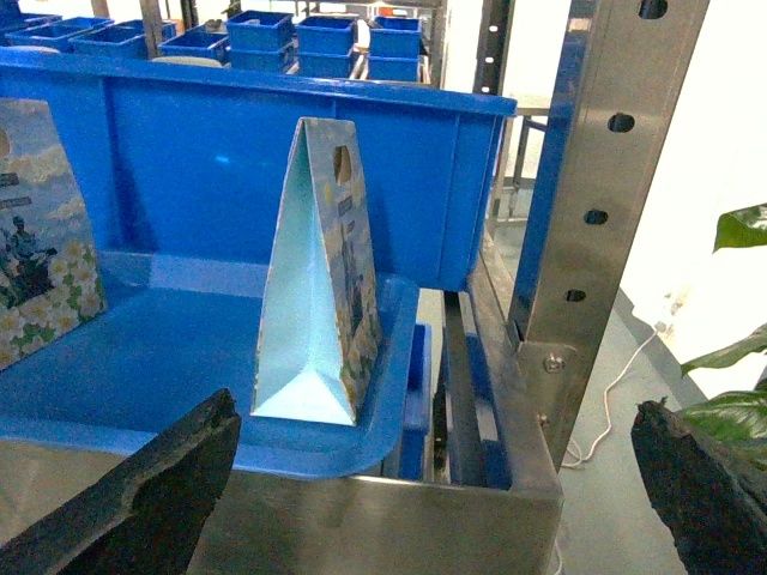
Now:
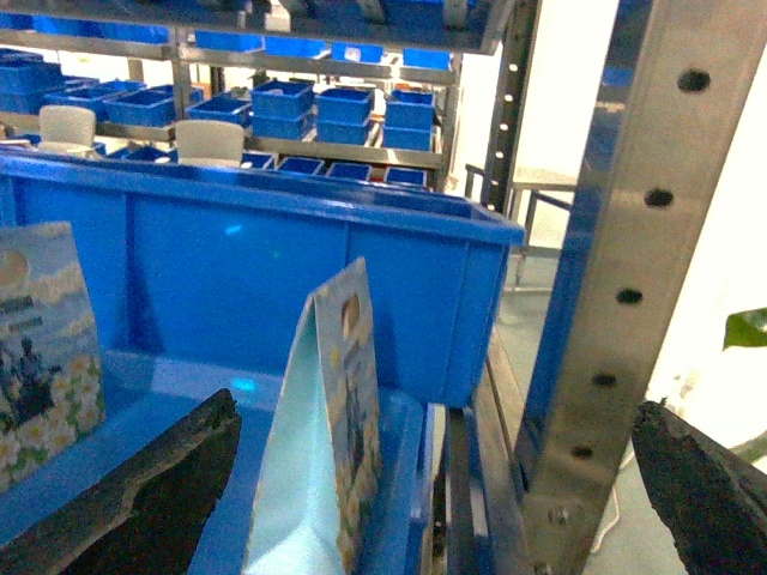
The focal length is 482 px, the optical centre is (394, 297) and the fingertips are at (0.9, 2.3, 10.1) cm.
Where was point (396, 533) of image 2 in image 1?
[396, 381]
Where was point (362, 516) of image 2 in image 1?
[364, 369]
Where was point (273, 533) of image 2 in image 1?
[279, 374]
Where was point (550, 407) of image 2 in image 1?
[541, 263]
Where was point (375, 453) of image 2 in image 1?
[374, 320]
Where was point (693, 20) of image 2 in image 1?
out of view
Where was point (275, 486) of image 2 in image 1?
[277, 327]
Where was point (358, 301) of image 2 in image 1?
[349, 158]
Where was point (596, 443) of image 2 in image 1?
[588, 285]
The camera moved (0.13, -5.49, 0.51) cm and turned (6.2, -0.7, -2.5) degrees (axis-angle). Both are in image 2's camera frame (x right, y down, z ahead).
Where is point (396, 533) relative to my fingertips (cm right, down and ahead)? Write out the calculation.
Same point in image 1: (396, 381)
Lens distortion: small
Without the rotation = (396, 381) rotated by (-6.2, 0.7, 2.5) degrees = (397, 436)
Shift in y = 436 - 533 = -97 px
Pixels from centre = 436 - 297 = 139 px
Depth = (focal length * move down - pixels from centre * move ahead) / shift = (482 * (-5.49) - 139 * 0.51) / (-97) = (-2646.18 - 70.89) / (-97) = -2717.07 / (-97) = 28.0 cm
Right of the camera ~ 0.1 cm
Down from the camera ~ 13.9 cm
Offset = (right, down, depth) - fingertips = (0.1, 13.9, 28.0) - (0.9, 2.3, 10.1) = (-0.8, 11.6, 17.9) cm
Would the fingertips close on that exact spot? no
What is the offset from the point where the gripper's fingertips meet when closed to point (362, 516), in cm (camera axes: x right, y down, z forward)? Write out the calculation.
Same point in image 1: (364, 369)
Lens distortion: small
Without the rotation = (364, 369) rotated by (-6.2, 0.7, 2.5) degrees = (365, 422)
Shift in y = 422 - 516 = -94 px
Pixels from centre = 422 - 297 = 125 px
Depth = (focal length * move down - pixels from centre * move ahead) / shift = (482 * (-5.49) - 125 * 0.51) / (-94) = (-2646.18 - 63.75) / (-94) = -2709.93 / (-94) = 28.8 cm
Right of the camera = (x - centre x) * depth / focal length = (362 - 394) * 28.8 / 482 = -1.9 cm
Down from the camera = (y - centre y) * depth / focal length = (516 - 297) * 28.8 / 482 = 13.1 cm
Offset = (right, down, depth) - fingertips = (-1.9, 13.1, 28.8) - (0.9, 2.3, 10.1) = (-2.8, 10.8, 18.7) cm
Would the fingertips close on that exact spot? no
